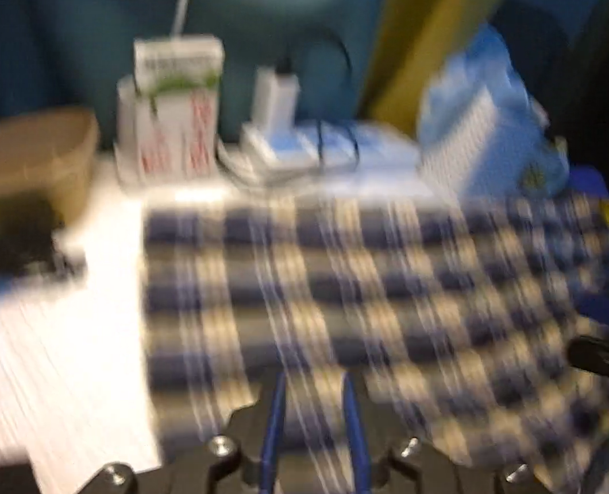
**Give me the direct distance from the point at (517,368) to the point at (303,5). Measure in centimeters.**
33cm

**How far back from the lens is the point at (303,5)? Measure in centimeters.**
24cm

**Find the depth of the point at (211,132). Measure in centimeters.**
27cm

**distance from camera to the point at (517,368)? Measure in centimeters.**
20cm

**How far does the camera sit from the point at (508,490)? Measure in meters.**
0.05m

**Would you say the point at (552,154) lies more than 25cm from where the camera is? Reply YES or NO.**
YES

